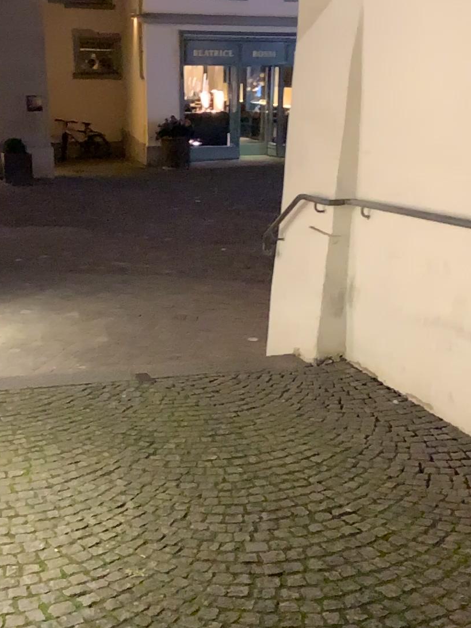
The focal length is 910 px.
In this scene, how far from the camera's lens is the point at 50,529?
2.90 metres

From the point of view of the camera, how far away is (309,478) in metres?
3.31

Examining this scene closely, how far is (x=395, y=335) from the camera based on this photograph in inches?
169

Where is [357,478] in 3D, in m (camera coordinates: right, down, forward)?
(0.44, 0.60, 3.31)

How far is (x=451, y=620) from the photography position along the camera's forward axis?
7.70 feet

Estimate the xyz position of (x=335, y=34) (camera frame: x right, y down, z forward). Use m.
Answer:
(0.51, -1.43, 4.72)

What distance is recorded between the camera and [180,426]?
3.88 meters

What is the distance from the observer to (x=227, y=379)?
15.0 feet

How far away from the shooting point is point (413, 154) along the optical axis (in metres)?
4.07

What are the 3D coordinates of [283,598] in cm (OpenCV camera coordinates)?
(13, 78, 247)

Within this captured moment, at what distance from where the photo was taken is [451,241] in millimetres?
3780

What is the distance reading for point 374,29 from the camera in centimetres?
441
